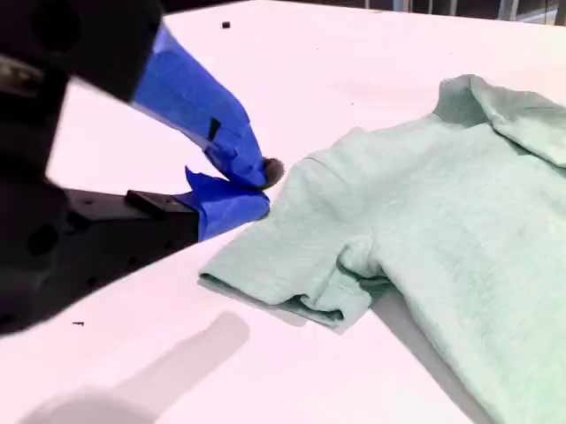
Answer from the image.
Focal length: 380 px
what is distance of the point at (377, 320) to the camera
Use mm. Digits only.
155

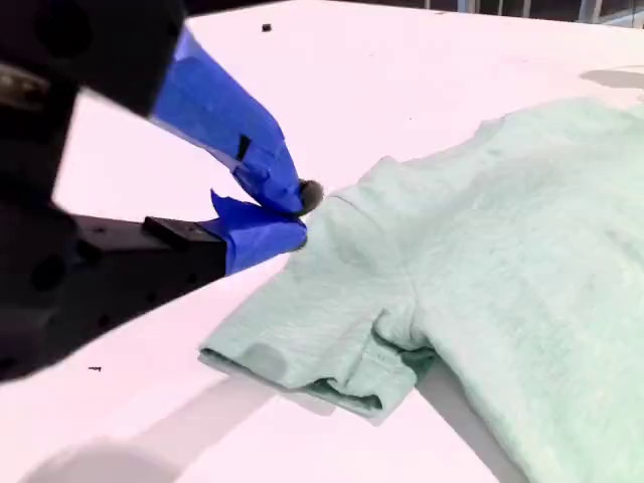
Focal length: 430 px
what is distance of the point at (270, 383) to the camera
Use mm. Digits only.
153

